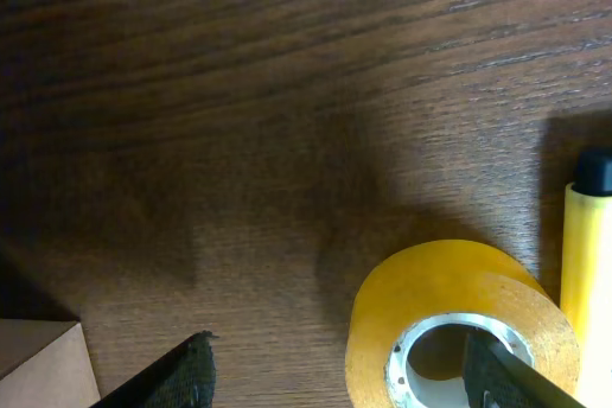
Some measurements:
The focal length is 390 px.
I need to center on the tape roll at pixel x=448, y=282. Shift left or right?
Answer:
right
